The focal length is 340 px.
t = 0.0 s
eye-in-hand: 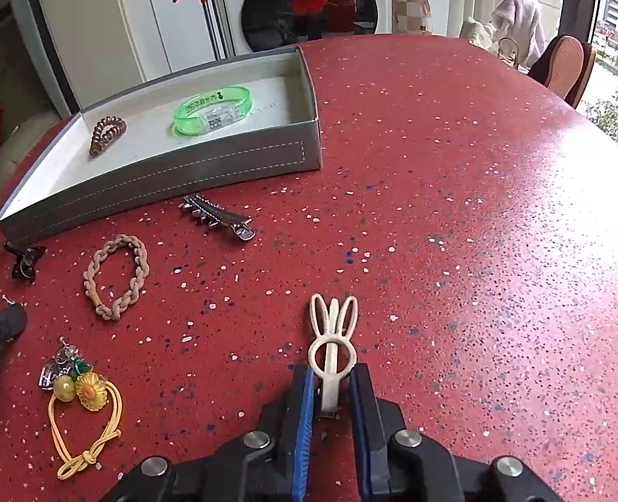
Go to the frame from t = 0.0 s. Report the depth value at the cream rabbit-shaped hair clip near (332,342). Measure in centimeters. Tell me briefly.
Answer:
13.3 centimetres or so.
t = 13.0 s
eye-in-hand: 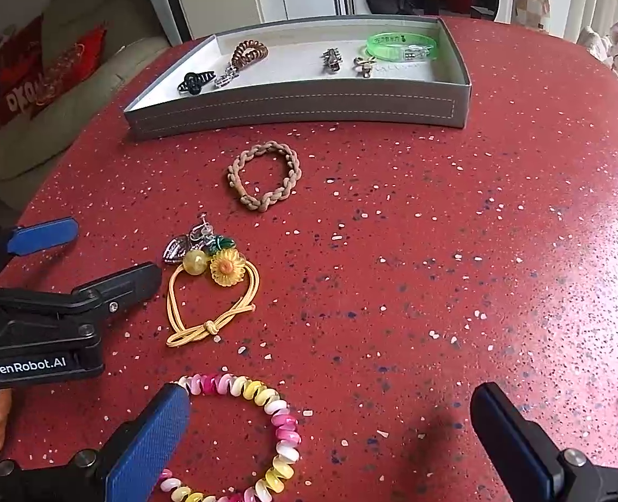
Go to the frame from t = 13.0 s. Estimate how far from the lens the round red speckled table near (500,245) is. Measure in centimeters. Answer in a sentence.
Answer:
That's 15.3 centimetres.
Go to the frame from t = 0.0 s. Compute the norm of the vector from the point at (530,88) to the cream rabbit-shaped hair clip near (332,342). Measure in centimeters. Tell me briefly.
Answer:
Around 39.4 centimetres.
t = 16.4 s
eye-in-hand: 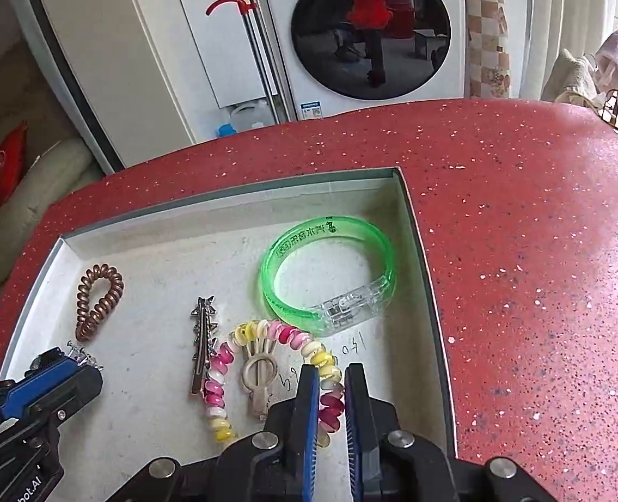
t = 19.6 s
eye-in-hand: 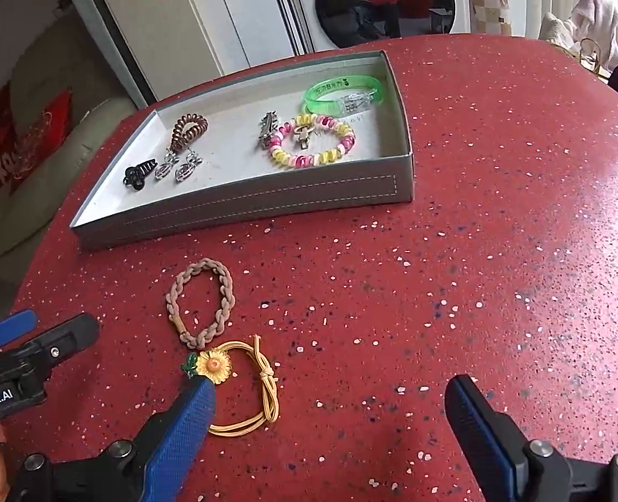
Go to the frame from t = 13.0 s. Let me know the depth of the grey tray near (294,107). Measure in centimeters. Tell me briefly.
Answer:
Estimated at 23.4 centimetres.
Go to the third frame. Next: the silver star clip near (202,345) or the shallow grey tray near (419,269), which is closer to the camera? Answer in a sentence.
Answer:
I'd say the shallow grey tray.
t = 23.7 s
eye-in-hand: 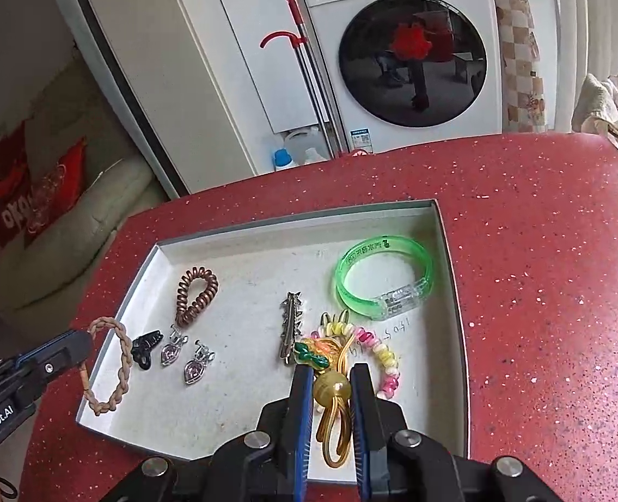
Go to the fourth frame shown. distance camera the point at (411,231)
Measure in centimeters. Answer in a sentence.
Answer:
The depth is 19.1 centimetres.
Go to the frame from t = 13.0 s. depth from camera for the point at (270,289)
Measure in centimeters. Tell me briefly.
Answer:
16.0 centimetres or so.
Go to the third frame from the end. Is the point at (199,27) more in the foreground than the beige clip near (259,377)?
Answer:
No.
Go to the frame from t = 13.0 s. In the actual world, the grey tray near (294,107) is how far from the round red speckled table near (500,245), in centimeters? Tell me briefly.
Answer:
About 17.1 centimetres apart.
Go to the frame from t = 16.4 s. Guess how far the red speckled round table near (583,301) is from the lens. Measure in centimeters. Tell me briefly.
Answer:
14.6 centimetres, roughly.
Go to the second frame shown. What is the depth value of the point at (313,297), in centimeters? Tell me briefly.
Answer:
Roughly 15.4 centimetres.
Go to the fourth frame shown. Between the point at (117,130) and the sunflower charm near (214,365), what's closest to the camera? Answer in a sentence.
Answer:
It's the sunflower charm near (214,365).
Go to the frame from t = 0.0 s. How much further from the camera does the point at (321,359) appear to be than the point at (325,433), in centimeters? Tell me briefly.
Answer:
Approximately 2.0 centimetres.
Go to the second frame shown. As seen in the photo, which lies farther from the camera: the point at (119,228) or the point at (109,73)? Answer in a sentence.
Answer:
That's the point at (109,73).
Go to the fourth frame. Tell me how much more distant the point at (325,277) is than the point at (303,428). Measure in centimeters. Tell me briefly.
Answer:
Estimated 5.0 centimetres.
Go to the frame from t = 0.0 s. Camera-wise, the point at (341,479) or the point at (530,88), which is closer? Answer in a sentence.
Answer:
The point at (341,479) is closest.
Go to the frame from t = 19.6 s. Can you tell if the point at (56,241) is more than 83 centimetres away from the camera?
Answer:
No.
